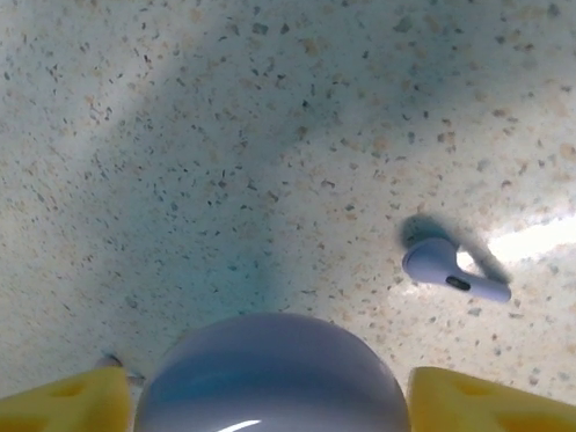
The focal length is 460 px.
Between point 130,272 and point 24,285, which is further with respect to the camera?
point 24,285

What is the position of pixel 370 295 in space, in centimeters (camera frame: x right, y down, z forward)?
(3.0, 2.9, 16.9)

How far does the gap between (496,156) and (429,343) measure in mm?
78

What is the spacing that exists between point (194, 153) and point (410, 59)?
8.2cm

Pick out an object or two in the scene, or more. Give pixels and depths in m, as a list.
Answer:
- table [179,111]: 0.158 m

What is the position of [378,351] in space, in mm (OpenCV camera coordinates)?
(36, 54, 183)

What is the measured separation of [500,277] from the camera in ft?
0.471

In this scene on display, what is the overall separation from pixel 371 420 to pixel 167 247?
0.145 metres

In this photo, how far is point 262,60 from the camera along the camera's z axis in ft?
0.444

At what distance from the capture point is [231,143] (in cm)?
15.6

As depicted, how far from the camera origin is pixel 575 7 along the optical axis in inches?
3.97

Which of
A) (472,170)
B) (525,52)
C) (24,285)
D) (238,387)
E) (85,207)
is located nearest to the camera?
(238,387)

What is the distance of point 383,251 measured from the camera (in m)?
0.156

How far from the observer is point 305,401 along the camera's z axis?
7.1 centimetres

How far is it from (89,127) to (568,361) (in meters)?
0.192

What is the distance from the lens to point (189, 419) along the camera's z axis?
7.2 cm

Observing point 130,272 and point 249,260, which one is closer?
point 249,260

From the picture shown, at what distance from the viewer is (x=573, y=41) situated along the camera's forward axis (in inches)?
4.10
